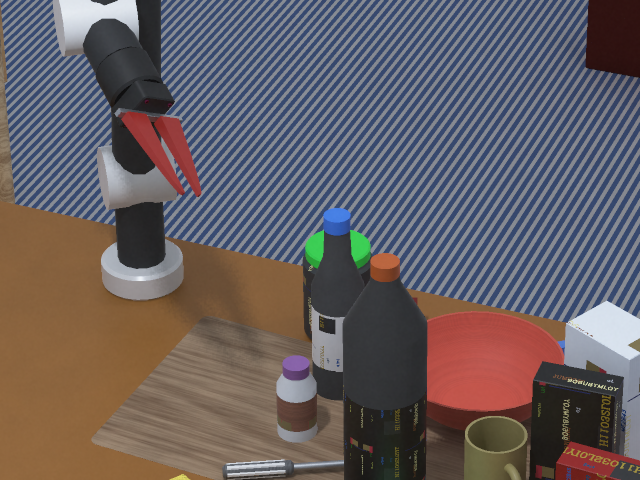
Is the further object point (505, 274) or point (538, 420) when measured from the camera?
point (505, 274)

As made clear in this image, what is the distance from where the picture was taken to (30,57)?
5693 millimetres

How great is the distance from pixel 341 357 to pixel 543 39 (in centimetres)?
282.1

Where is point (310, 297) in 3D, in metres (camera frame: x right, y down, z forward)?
(-0.011, 0.067, 3.098)

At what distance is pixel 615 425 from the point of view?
2764mm

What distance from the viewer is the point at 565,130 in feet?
17.73

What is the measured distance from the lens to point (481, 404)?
3020 millimetres

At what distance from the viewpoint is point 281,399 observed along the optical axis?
2.95 metres

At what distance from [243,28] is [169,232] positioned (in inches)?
32.66

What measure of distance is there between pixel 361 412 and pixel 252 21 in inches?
122.89

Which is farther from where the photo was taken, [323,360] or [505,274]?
[505,274]

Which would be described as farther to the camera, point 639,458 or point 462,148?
point 462,148

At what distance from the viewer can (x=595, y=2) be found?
552.7 cm

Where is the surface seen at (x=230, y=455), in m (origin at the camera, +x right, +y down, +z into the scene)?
(-0.099, 0.239, 2.953)

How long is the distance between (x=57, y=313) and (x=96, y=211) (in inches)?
78.12

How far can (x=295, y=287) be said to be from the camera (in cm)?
323.3

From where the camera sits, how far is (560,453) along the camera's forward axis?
9.172 ft
